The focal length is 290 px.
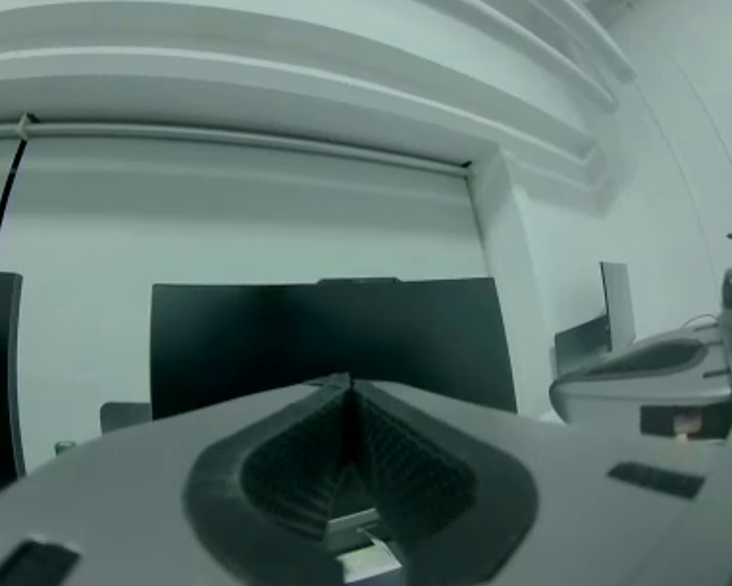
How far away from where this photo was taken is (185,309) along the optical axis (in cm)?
30.0

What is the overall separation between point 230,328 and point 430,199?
1.01 m

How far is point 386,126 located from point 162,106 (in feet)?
2.42

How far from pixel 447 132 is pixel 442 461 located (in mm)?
1159

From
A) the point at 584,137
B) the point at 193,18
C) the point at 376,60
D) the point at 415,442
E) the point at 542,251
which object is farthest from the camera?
the point at 584,137

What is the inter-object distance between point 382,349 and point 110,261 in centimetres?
75.1

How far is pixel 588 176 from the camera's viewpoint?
5.153 ft

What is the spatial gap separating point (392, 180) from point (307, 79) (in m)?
0.49

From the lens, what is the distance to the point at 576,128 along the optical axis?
1.35 m

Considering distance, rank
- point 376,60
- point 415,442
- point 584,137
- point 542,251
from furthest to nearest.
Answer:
point 584,137, point 542,251, point 376,60, point 415,442

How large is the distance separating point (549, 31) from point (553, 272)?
1492mm

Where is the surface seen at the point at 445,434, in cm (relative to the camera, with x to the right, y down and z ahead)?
(2.2, 3.9, 7.6)

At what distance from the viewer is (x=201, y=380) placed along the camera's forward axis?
294 millimetres

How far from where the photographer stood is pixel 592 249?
1.36 meters

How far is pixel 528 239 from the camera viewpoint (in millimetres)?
1040

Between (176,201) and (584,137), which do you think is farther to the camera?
(584,137)

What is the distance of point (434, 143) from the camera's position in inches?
41.09

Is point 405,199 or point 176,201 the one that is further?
point 405,199

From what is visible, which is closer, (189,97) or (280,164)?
(189,97)

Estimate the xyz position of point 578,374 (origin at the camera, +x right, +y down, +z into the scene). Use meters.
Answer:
(0.127, 0.053, 0.155)

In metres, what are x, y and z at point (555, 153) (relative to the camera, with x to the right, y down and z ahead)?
(1.104, -0.760, 1.384)

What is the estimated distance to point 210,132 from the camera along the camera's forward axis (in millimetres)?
746

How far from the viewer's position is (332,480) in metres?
0.10
